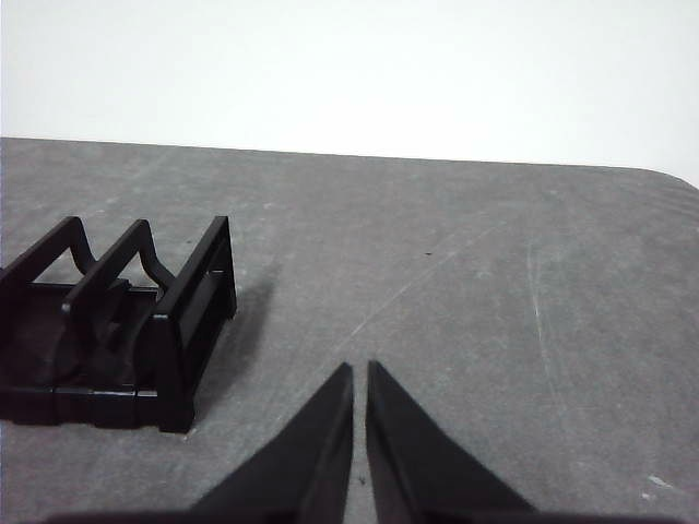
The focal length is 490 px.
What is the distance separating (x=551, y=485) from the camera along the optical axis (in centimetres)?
25.0

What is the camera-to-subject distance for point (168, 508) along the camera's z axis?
23.1 centimetres

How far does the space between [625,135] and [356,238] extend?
44.1 cm

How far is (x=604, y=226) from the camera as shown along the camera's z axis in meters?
0.53

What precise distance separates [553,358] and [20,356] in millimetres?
322

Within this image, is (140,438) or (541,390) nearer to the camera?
(140,438)

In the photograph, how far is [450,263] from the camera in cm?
44.1

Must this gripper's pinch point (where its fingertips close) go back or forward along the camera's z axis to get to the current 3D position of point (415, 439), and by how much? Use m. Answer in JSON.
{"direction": "back", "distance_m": 0.040}

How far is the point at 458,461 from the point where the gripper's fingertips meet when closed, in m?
0.05

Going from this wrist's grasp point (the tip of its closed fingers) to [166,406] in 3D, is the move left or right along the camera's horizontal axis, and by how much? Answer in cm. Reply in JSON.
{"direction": "left", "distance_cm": 10.1}

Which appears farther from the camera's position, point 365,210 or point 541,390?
point 365,210

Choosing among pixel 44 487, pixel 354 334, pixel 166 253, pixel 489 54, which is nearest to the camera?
pixel 44 487

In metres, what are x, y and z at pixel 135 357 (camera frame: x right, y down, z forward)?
(-0.122, 0.053, 0.271)

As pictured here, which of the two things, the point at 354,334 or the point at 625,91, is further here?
the point at 625,91

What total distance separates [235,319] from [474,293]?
0.19m

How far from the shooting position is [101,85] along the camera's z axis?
0.66 m

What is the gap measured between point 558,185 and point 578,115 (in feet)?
0.36

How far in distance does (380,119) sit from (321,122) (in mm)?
81

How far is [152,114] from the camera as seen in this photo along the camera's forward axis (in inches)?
26.67

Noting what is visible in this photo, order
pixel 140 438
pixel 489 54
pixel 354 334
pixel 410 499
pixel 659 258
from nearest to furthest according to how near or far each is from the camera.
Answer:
pixel 410 499
pixel 140 438
pixel 354 334
pixel 659 258
pixel 489 54

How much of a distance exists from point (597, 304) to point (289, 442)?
0.37m

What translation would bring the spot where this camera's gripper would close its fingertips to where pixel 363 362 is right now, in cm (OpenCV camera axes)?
(0.2, 3.8, 20.0)

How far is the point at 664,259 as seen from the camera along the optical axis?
0.47m

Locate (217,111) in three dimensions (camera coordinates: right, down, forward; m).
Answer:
(-0.191, -0.203, 0.673)

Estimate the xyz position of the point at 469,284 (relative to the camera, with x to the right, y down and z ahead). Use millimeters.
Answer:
(93, 20, 413)

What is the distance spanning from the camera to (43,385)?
0.26 m

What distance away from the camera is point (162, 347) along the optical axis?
0.24 metres
